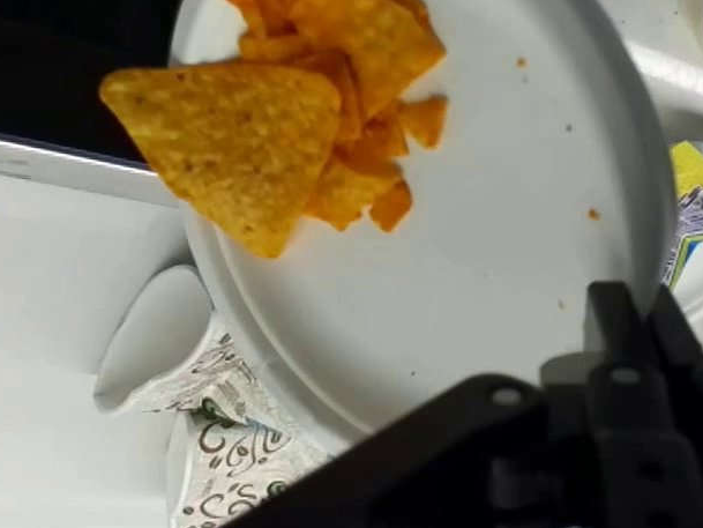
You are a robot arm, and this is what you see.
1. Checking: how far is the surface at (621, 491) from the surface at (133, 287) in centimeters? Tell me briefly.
Best guess: 33.9 cm.
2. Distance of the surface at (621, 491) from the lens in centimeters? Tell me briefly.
Depth: 9.0 cm.
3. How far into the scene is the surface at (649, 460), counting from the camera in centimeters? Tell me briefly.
Somewhere near 9.5 cm.
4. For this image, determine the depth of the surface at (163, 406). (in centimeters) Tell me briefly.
I'd estimate 42.4 cm.
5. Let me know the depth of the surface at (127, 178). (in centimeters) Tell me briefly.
About 35.5 cm from the camera.
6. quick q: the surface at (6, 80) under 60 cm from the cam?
Yes
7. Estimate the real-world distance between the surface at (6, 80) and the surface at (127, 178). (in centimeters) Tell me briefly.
About 5.5 cm apart.
